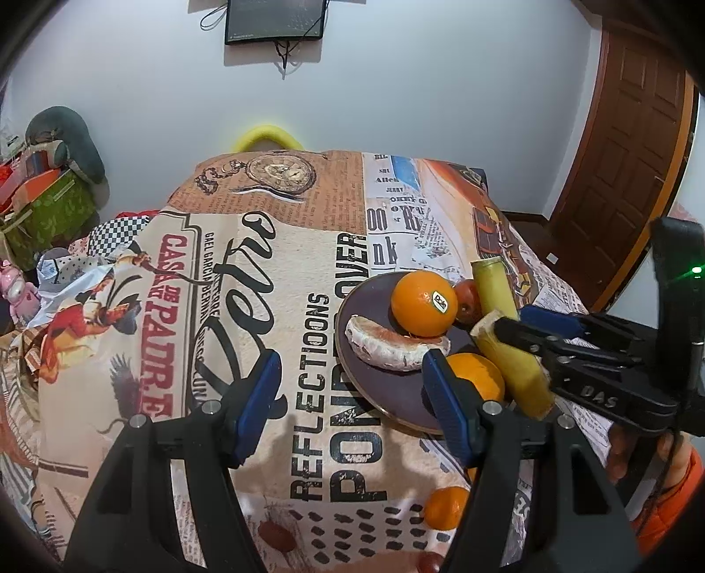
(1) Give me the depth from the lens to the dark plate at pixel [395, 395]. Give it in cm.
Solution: About 20.9 cm
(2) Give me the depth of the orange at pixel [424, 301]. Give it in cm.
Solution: About 23.6 cm
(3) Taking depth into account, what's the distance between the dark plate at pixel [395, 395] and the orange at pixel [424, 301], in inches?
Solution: About 3.4 in
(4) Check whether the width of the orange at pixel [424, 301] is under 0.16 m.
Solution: Yes
